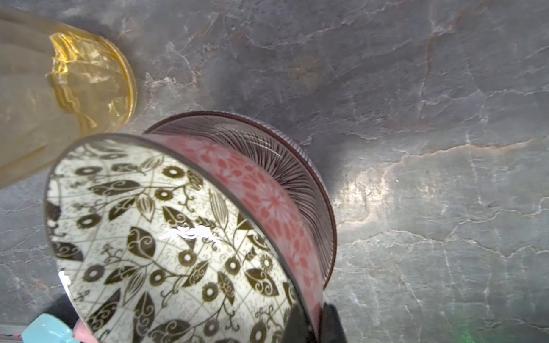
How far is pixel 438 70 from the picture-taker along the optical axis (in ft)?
0.471

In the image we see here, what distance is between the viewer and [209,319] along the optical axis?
15.4 centimetres

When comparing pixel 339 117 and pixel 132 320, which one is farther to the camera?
pixel 339 117

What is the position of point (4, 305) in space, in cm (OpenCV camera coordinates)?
(-25.9, 12.1, 32.0)

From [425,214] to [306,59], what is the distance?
0.116 m

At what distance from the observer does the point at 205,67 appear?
0.596 feet

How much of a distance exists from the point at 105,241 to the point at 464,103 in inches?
7.54

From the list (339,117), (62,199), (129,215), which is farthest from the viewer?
(339,117)

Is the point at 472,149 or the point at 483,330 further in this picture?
the point at 483,330

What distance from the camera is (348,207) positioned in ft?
0.603

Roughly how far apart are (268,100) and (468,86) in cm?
11.4

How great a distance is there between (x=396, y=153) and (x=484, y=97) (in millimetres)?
54

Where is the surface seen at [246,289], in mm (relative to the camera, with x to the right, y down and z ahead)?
(-13, 57, 154)

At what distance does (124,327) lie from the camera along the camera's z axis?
0.143m

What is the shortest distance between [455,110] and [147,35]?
18.9 centimetres

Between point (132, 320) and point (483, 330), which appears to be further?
point (483, 330)

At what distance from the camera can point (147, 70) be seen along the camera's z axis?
194 millimetres

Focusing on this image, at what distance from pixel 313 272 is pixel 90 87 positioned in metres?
0.150

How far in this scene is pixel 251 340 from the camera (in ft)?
0.470

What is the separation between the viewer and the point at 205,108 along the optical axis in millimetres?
190

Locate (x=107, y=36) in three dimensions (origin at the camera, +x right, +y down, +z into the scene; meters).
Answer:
(-0.104, -0.081, 0.194)

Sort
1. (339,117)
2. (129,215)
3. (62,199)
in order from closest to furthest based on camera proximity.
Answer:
(62,199)
(129,215)
(339,117)

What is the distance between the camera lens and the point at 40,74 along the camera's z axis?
5.39 inches
